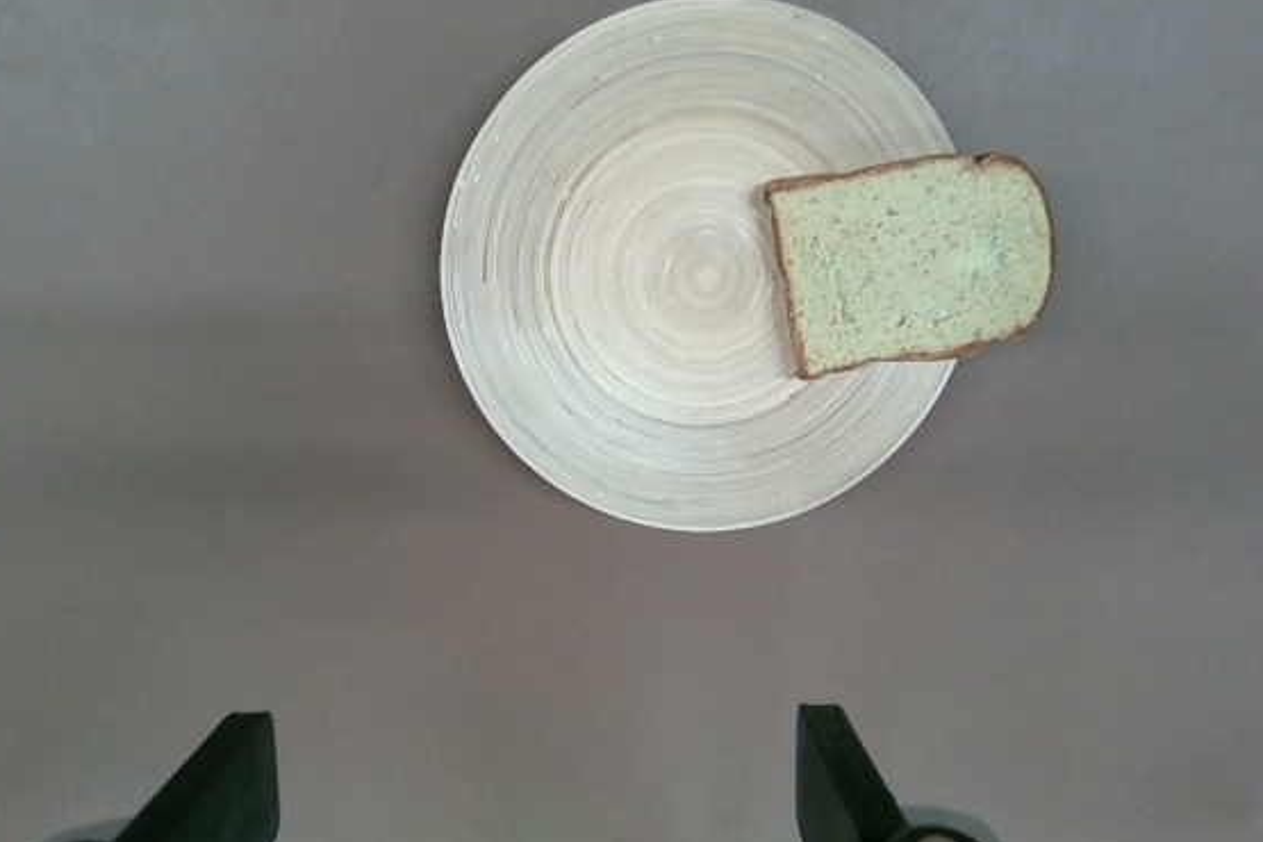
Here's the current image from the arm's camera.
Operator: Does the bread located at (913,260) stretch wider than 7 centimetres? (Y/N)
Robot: Y
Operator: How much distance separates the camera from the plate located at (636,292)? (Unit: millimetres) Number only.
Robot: 525
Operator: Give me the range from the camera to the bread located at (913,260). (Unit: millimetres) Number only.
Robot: 480
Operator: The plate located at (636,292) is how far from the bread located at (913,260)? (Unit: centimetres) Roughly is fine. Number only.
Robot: 16
